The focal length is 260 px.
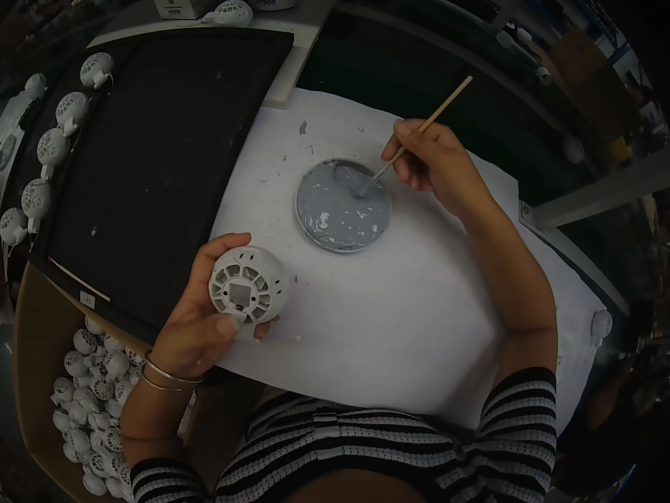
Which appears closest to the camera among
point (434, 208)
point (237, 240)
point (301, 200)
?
point (237, 240)

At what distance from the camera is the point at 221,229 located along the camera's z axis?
253 mm

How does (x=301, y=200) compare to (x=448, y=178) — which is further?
(x=301, y=200)

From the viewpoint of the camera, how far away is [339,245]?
25.5 centimetres

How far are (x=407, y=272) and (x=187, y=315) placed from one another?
0.222m

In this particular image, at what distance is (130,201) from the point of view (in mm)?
220

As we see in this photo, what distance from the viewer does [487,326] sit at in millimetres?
279

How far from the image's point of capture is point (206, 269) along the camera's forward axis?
18.2cm

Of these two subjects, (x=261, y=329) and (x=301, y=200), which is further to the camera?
(x=301, y=200)

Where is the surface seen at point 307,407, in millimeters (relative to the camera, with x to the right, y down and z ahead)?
(-32, 213, 304)

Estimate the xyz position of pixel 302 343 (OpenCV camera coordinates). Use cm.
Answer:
(-3.2, 9.6, 25.5)

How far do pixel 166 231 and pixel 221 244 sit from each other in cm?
8.4

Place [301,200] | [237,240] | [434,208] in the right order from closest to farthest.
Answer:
1. [237,240]
2. [301,200]
3. [434,208]

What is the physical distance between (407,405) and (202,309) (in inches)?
9.64

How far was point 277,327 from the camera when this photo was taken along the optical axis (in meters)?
0.254

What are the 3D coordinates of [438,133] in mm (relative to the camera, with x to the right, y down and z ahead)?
(94, -102, 196)

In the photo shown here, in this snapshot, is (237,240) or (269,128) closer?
(237,240)

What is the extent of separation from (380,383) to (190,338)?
0.204 metres

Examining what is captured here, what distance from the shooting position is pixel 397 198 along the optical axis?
28.6 centimetres

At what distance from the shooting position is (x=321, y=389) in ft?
0.819

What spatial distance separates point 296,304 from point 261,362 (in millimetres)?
73

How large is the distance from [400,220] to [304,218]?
10.9 cm

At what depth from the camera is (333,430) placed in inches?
7.87
